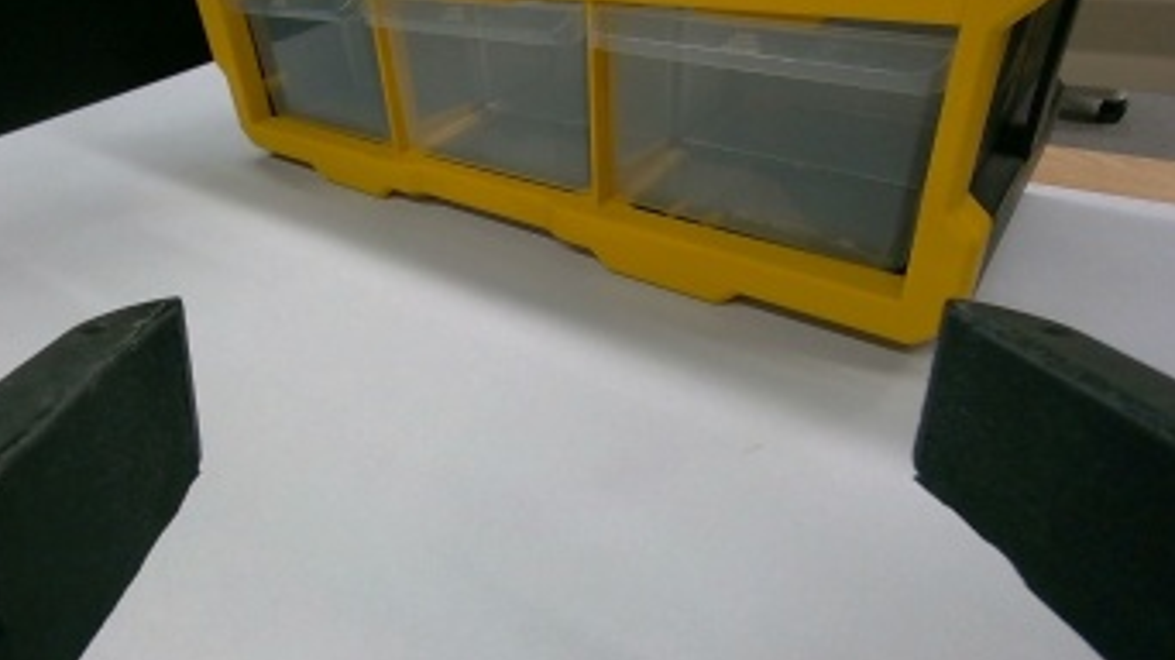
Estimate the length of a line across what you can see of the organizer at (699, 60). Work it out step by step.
Physical size ≈ 39.5 cm
Edges: (238, 103), (1053, 103)
Size in pixels = 1053 - 238 = 815 px
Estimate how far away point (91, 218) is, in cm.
42.3
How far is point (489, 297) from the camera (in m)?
0.306
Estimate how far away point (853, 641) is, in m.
0.168
